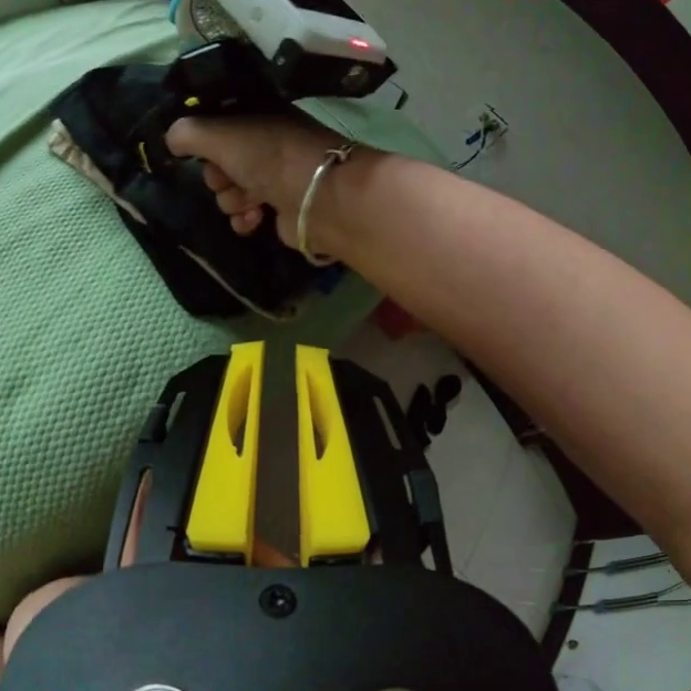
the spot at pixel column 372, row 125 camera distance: 86cm
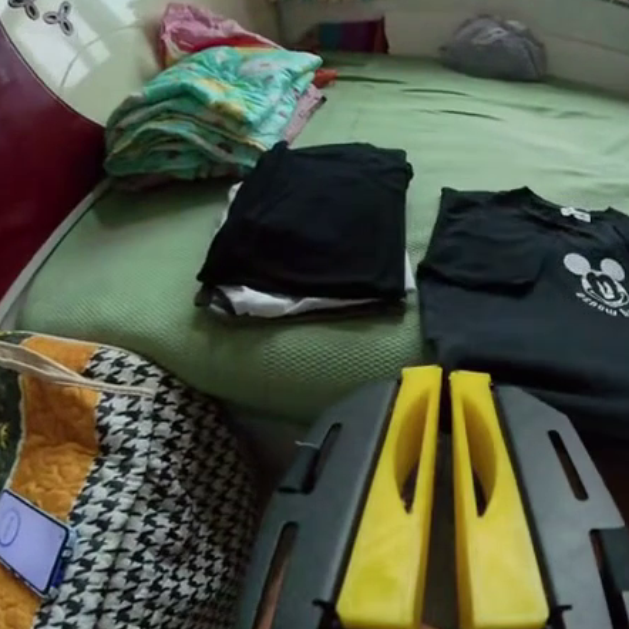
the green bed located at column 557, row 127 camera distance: 133cm
